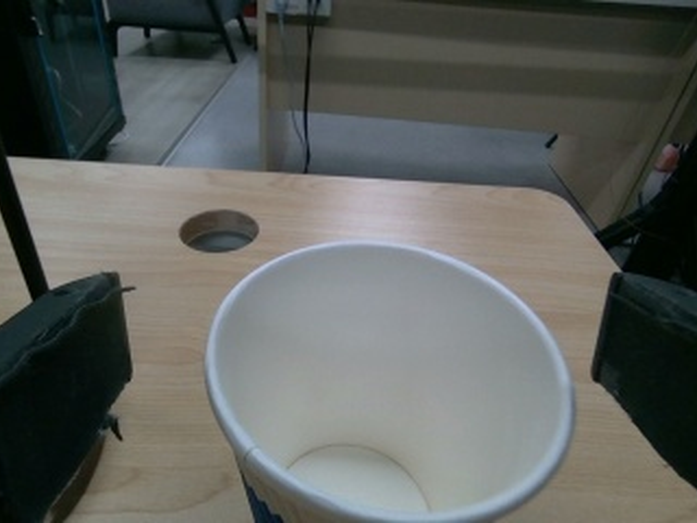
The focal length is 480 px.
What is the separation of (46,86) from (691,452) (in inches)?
63.28

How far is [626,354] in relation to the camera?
83 mm

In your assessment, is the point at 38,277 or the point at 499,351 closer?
the point at 499,351

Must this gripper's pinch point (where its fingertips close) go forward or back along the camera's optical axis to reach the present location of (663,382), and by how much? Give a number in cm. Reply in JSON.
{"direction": "back", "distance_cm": 3.7}

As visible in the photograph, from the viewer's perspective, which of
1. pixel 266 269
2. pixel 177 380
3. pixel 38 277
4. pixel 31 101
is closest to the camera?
pixel 266 269

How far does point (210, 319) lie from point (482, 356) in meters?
0.15

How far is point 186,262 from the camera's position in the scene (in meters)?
0.27

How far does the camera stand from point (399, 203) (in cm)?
34.7

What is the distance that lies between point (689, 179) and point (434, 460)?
4.014 feet

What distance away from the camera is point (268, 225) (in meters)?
0.31

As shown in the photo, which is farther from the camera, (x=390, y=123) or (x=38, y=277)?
(x=390, y=123)

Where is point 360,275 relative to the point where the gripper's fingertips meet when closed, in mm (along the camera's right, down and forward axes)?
(1, -2, 27)

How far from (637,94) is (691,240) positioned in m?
0.49

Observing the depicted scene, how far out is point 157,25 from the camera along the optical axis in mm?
2845

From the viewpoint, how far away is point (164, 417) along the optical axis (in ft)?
0.61

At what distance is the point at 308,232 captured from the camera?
306mm

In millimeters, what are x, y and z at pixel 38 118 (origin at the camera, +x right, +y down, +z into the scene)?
(-860, -396, 1254)

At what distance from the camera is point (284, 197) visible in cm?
34.0

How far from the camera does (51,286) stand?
0.24 m

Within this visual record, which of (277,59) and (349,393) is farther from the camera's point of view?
(277,59)

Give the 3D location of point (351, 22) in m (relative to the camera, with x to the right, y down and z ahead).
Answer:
(0.008, -0.642, 1.272)

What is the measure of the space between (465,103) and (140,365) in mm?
1367

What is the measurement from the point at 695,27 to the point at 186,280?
61.47 inches

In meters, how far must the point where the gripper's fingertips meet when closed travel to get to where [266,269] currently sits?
0.03

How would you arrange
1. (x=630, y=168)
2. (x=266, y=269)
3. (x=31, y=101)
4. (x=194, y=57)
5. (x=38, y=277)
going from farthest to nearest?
(x=194, y=57) > (x=630, y=168) > (x=31, y=101) > (x=38, y=277) > (x=266, y=269)

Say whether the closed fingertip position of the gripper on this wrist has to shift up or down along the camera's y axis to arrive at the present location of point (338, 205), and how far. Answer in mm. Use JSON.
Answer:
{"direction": "up", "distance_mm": 46}

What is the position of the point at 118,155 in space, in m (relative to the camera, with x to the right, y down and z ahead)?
(-0.899, -0.414, 1.797)
